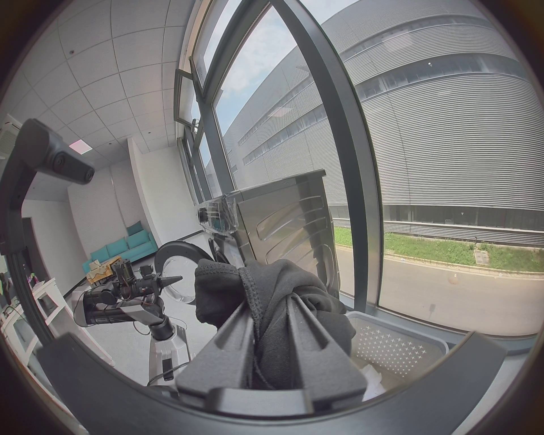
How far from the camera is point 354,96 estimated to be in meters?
0.408

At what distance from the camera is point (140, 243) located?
3138 millimetres

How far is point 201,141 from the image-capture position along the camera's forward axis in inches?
96.19

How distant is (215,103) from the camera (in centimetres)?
142.2

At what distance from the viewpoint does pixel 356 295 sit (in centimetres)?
57.4

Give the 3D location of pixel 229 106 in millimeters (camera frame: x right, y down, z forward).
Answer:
(-412, -1089, 1195)

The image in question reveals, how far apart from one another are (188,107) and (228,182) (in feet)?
6.919

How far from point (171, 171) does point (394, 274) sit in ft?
16.718

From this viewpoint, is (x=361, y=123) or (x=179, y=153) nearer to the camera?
(x=361, y=123)

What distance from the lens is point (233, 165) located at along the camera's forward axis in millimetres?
1552

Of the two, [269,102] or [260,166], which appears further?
[260,166]

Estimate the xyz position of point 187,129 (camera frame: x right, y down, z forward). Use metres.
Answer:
(-1.836, -1.923, 2.652)

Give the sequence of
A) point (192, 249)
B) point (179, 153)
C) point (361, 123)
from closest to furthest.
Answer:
point (361, 123)
point (192, 249)
point (179, 153)

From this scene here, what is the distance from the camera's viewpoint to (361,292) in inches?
21.43

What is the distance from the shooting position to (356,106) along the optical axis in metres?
0.409

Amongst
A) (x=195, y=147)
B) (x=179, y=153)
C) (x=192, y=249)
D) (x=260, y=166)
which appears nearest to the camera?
(x=192, y=249)

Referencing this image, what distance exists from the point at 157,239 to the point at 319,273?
3.765 meters

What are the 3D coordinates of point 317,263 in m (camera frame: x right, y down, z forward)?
(0.172, 0.170, 0.523)

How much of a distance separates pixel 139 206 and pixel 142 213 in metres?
0.207

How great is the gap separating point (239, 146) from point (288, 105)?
0.720 metres

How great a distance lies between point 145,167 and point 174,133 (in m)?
1.331

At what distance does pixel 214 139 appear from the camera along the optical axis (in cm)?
154.0

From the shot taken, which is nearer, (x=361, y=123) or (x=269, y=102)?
(x=361, y=123)
